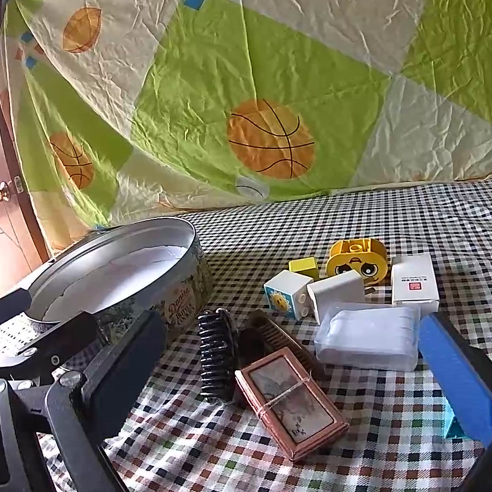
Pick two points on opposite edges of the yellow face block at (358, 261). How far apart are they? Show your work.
Physical size ~ 6.0 cm
Edges: (327, 261), (388, 261)
Apparent size = 388 - 327 = 61 px
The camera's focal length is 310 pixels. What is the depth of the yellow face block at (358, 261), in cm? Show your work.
Distance = focal length * physical size / apparent size = 310 * 6.0 / 61 = 30.5 cm
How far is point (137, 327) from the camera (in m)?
0.09
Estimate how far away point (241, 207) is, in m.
0.63
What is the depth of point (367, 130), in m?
0.51
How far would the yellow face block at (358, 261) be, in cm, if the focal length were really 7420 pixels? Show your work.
Distance = focal length * physical size / apparent size = 7420 * 6.0 / 61 = 729.8 cm
